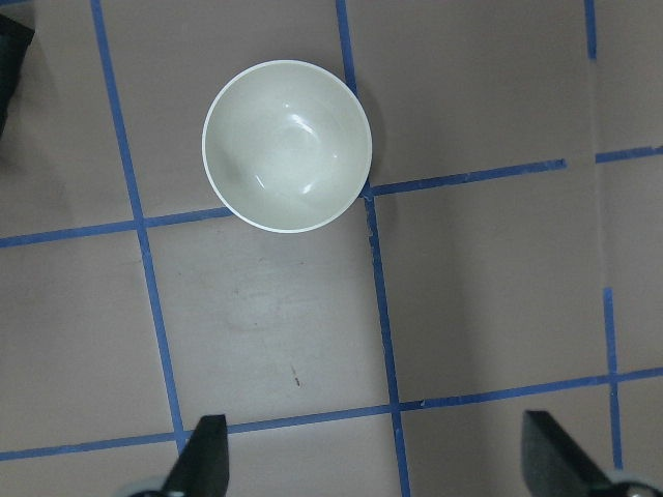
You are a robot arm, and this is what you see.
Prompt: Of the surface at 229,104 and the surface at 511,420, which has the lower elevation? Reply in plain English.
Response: Of the surface at 229,104 and the surface at 511,420, the surface at 511,420 is lower.

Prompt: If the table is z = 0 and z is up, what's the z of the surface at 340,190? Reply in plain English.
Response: Measured up from the table, the surface at 340,190 is at 2.2 cm.

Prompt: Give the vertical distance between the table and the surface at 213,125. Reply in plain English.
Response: The surface at 213,125 is 4.6 cm above the table.

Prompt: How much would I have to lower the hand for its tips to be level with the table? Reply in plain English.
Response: The fingertips are 35.2 cm off the table.

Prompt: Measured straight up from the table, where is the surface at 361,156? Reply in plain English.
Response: Relative to the table, the height of the surface at 361,156 is 4.0 cm.

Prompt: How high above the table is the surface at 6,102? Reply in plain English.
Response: The surface at 6,102 is 1.5 cm above the table.

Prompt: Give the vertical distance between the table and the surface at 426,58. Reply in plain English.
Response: The surface at 426,58 is 0.0 cm above the table.

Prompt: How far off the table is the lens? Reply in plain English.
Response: The lens's height over the table is 50.3 cm.

